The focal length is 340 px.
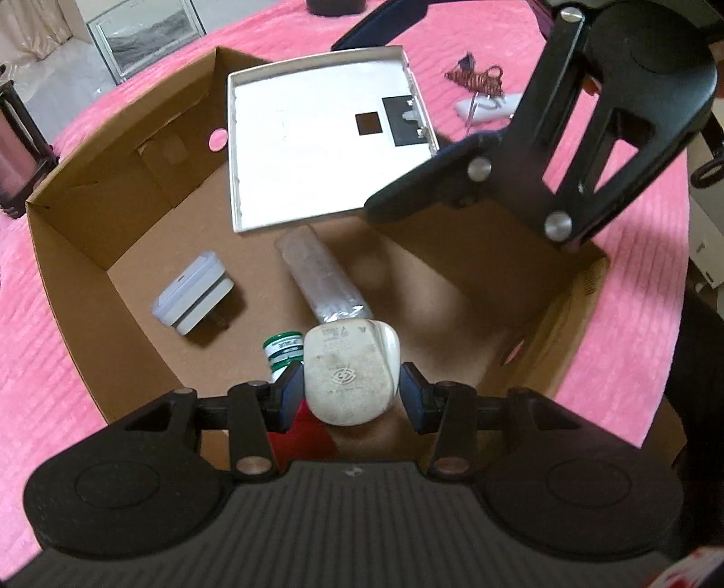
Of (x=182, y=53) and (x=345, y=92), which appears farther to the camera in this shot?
(x=182, y=53)

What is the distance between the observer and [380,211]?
0.118 metres

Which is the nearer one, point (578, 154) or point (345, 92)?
point (578, 154)

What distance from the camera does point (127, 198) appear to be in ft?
0.812

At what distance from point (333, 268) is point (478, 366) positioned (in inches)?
5.13

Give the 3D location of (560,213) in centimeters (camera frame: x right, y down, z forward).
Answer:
(5.2, -1.8, 7.2)

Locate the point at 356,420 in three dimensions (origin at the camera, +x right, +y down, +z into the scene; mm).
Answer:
(1, 60, 142)

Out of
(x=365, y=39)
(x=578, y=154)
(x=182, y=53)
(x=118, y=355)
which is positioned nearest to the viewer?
(x=578, y=154)

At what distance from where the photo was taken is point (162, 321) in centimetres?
20.4

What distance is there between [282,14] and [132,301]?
2.025 feet

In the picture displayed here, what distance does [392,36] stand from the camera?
13.0 centimetres

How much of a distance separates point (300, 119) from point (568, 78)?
0.112m

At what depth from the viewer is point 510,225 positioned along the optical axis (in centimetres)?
17.1

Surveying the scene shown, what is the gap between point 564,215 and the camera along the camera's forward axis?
2.80 inches

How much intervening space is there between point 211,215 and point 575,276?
29.8cm

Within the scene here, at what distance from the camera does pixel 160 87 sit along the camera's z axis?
0.204 m

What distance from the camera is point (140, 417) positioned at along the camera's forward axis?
0.072 metres

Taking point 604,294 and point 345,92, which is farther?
point 604,294

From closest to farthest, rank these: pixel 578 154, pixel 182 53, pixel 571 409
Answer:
pixel 578 154 → pixel 571 409 → pixel 182 53

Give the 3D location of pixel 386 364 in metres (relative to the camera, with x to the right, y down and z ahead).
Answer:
(0.014, 0.034, 0.143)

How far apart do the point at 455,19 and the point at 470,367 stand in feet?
2.213

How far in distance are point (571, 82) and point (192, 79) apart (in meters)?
0.275

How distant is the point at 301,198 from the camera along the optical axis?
135 millimetres
